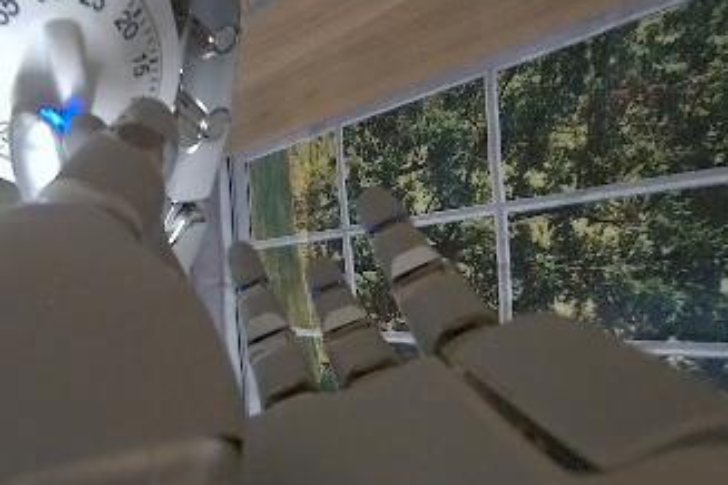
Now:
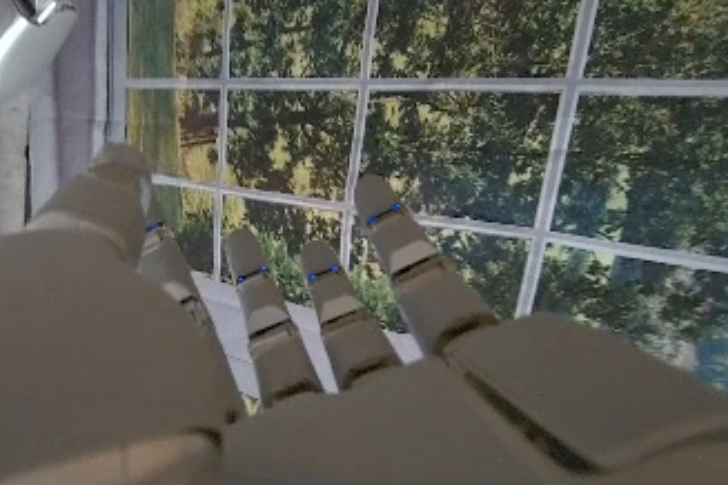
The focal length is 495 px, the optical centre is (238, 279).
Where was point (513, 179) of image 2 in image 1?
[726, 286]
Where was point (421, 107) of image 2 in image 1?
[576, 222]
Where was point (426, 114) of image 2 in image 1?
[584, 228]
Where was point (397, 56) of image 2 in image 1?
[533, 174]
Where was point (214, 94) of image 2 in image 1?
[337, 243]
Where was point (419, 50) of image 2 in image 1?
[559, 163]
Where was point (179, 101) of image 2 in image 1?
[302, 254]
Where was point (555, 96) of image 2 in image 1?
out of view
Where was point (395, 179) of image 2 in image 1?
[560, 303]
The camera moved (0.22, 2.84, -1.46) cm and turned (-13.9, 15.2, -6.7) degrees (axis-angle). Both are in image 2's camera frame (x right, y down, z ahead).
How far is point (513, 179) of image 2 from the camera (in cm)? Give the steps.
Match in image 1: (726, 286)
Lens distortion: small, but non-square pixels can throw off triangulation
Estimated depth ≈ 49.4 cm
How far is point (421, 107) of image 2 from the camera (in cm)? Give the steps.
Match in image 1: (576, 222)
Lens distortion: small, but non-square pixels can throw off triangulation
Estimated depth ≈ 53.0 cm
